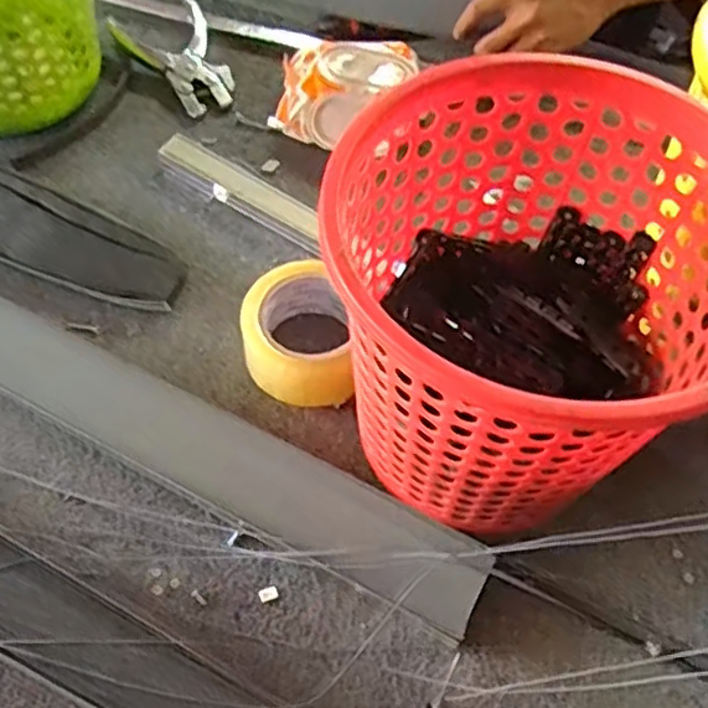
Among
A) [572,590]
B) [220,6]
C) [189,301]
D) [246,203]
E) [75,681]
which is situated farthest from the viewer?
[220,6]

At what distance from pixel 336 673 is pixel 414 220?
318 millimetres

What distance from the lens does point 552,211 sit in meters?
0.568

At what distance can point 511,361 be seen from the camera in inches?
21.21

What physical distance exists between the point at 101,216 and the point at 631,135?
0.458 metres

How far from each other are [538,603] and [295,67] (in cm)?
57.0

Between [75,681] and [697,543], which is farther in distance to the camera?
[697,543]

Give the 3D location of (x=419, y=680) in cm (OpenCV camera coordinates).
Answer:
(4.6, 22.5, 52.6)

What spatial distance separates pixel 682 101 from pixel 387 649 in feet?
1.286

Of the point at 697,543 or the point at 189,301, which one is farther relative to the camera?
the point at 189,301

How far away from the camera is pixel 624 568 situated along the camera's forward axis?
572 millimetres

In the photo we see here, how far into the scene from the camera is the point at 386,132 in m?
0.474

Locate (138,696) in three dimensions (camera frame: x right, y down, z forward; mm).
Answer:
(-140, 222, 486)

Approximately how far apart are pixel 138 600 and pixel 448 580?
219 millimetres

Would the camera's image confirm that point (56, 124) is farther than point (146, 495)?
Yes

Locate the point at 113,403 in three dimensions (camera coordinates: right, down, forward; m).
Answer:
(-0.190, 0.039, 0.608)

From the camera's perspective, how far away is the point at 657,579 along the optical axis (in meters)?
0.572

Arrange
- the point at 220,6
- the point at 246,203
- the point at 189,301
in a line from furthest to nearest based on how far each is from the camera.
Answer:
the point at 220,6 → the point at 246,203 → the point at 189,301

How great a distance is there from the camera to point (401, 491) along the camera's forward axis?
0.558 meters

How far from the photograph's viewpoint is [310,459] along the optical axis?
0.578 m

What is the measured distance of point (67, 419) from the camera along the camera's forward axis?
0.606 m

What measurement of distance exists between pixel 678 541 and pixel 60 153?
648 mm

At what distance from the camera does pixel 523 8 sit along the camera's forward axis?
797 millimetres
